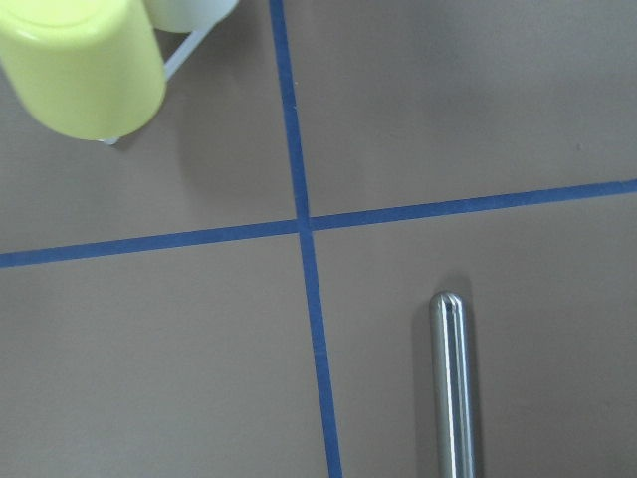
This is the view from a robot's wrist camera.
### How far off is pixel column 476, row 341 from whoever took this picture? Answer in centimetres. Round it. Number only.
34

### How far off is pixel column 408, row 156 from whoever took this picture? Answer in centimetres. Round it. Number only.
33

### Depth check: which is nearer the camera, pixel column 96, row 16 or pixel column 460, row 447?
pixel column 96, row 16

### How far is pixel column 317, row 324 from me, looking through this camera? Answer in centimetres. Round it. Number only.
33

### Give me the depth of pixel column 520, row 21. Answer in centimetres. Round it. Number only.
33

